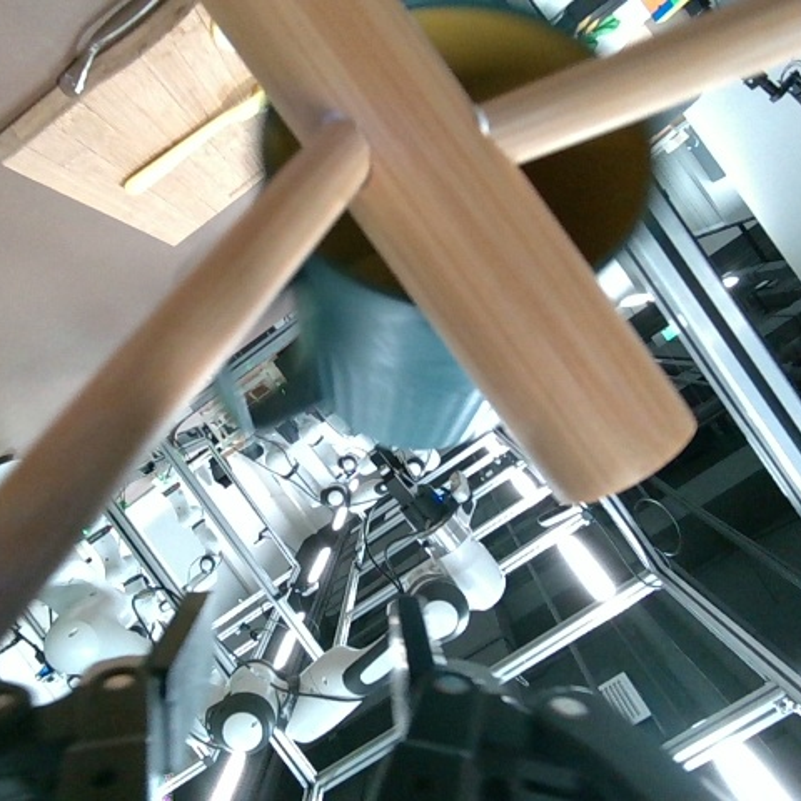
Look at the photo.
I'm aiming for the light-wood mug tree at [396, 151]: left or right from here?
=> right
